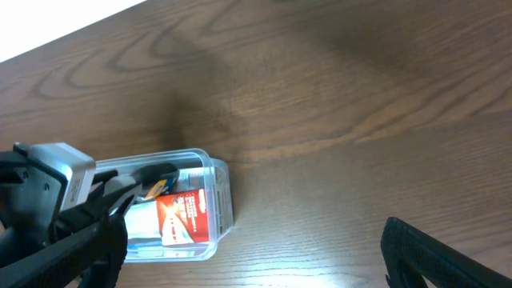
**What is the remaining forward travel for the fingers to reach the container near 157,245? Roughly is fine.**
About 19 centimetres.

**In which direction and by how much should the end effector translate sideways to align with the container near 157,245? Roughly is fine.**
Left 13 centimetres.

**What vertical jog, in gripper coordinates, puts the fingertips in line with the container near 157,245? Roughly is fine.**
Down 20 centimetres.

